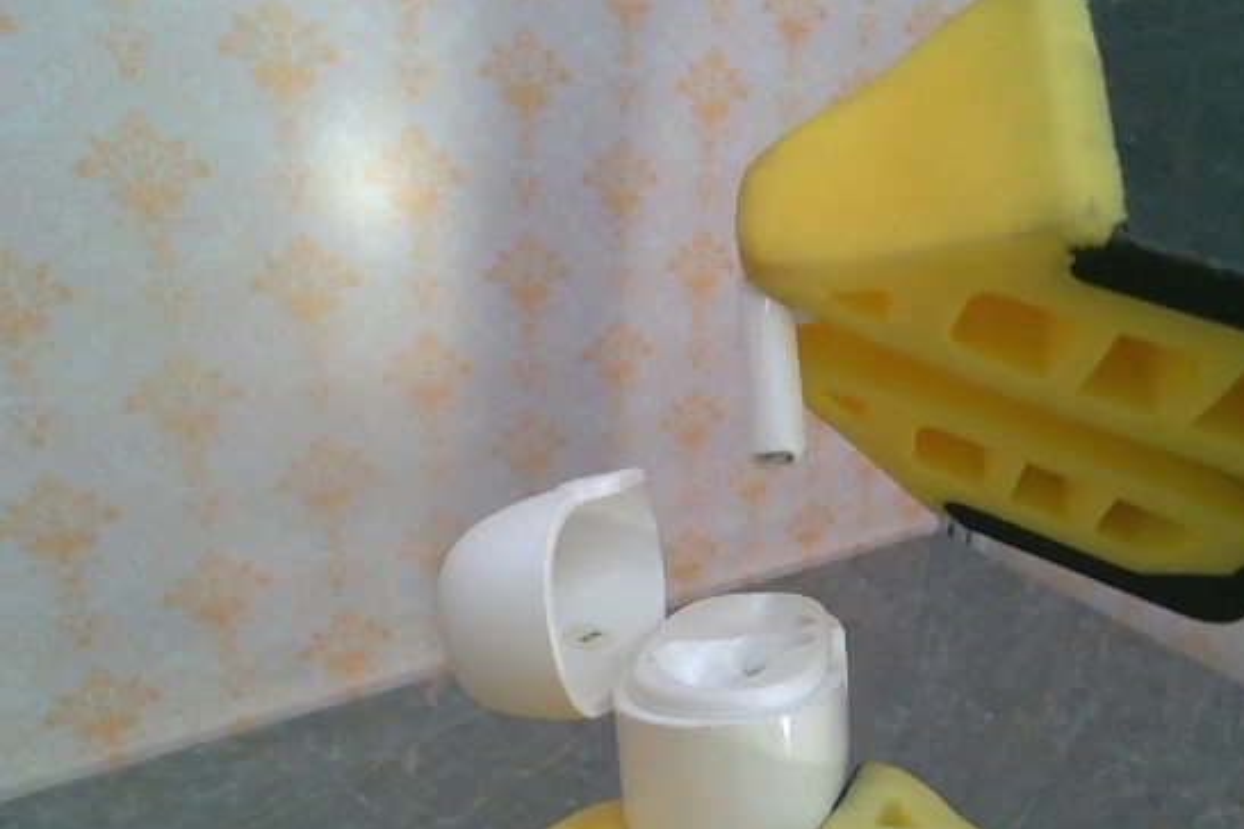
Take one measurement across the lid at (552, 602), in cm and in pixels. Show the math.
Actual span ≈ 2.0 cm
Edges: (532, 500), (576, 717)
Apparent span = √((576 − 532)² + (717 − 500)²) = 221 px
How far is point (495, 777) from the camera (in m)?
0.562
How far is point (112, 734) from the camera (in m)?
0.551
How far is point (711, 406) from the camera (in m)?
0.741
